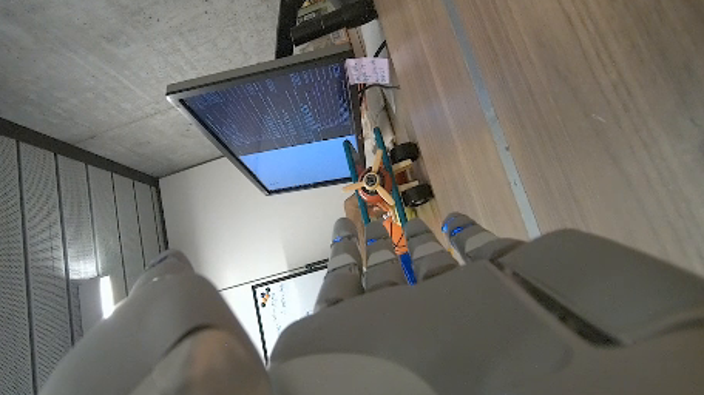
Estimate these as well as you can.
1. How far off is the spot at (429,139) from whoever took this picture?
49.4 centimeters.
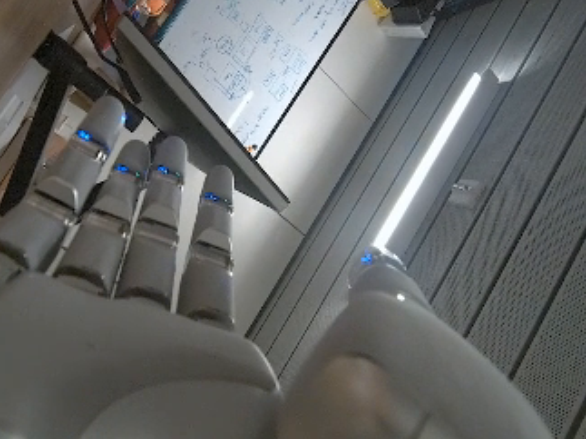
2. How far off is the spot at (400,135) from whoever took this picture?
272.7 centimeters.
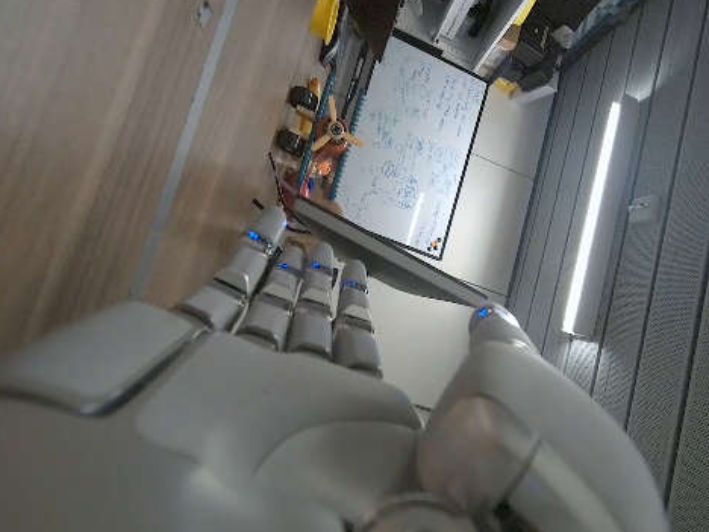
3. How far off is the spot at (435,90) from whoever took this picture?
232.3 centimeters.
